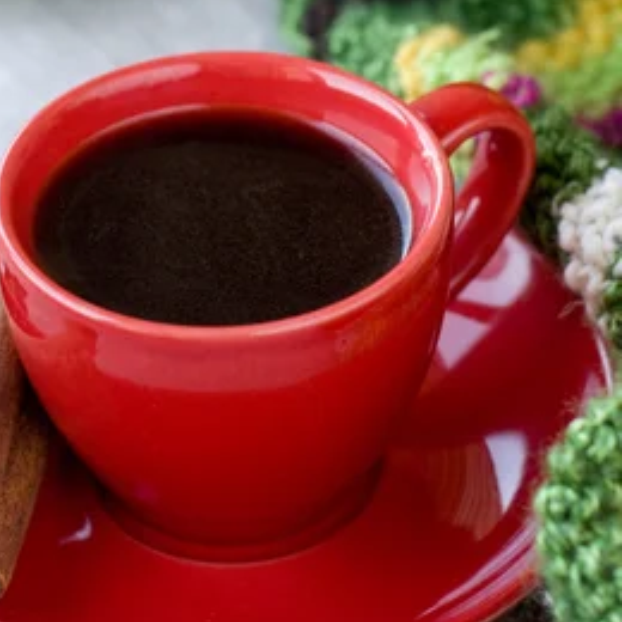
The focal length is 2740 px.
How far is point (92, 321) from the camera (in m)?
0.448
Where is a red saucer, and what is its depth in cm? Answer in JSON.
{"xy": [324, 587], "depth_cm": 46.7}
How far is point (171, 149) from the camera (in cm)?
49.1
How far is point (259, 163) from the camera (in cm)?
48.8
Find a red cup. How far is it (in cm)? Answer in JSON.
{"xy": [281, 379], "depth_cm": 44.6}
